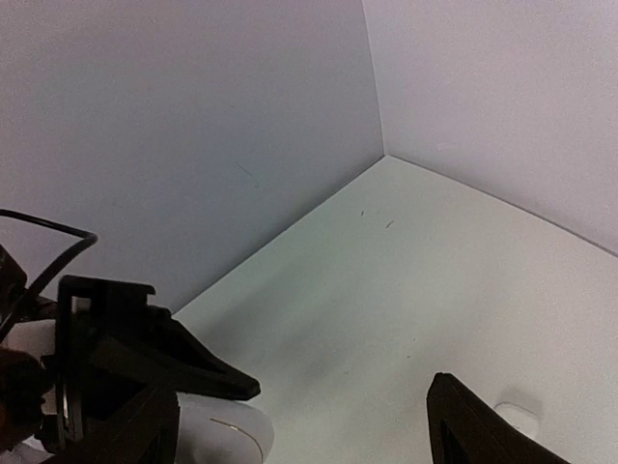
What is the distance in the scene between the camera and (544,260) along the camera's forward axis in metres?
0.45

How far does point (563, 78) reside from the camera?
1.171 feet

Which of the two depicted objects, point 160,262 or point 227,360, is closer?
point 227,360

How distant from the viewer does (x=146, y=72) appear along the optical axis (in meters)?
0.38

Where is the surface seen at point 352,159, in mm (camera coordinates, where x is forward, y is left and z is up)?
(724, -113, 164)

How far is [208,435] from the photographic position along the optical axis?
0.306ft

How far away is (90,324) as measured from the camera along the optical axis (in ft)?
0.41

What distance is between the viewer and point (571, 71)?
33.9cm

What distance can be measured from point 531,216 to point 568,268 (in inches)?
5.23

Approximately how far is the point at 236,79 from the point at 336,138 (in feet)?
0.86

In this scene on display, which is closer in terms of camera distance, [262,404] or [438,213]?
[262,404]

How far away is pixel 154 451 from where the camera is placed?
7.7cm

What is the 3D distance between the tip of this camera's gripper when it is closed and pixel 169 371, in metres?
0.06

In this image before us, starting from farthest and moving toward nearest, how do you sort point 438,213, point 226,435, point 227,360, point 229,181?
point 438,213, point 229,181, point 227,360, point 226,435

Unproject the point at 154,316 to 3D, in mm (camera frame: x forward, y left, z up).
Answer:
(165, 80, -46)

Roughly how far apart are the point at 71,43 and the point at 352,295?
537 mm

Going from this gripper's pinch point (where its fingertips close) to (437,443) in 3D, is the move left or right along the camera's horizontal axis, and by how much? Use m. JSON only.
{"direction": "right", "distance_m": 0.044}

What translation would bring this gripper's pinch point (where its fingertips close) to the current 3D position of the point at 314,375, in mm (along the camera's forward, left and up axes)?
(330, -17, -142)

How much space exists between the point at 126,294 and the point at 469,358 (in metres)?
0.41

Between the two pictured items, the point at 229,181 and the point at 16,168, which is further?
the point at 229,181

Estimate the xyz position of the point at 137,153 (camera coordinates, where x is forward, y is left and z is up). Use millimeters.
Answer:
(424, 234, 113)

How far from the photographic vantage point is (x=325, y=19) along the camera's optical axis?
0.52 metres

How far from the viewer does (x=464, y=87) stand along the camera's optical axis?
20.24 inches

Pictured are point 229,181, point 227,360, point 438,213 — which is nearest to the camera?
point 227,360

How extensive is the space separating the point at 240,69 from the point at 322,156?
25.4 centimetres

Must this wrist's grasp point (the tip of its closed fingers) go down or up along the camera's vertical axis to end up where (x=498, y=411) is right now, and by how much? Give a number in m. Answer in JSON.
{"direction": "down", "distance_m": 0.160}

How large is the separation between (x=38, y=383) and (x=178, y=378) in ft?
0.20
